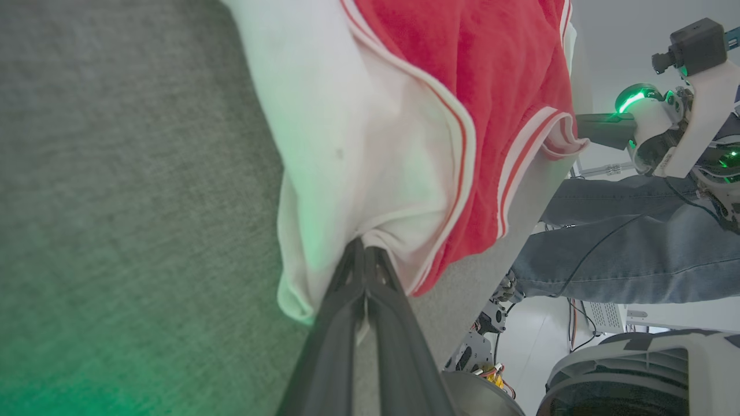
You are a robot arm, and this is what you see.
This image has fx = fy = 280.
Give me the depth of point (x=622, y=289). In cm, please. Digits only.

57.9

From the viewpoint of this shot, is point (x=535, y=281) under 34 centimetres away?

No.

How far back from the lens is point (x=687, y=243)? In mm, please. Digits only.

505

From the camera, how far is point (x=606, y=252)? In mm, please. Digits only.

595

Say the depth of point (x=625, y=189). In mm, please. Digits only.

752

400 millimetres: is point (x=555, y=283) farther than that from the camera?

Yes.

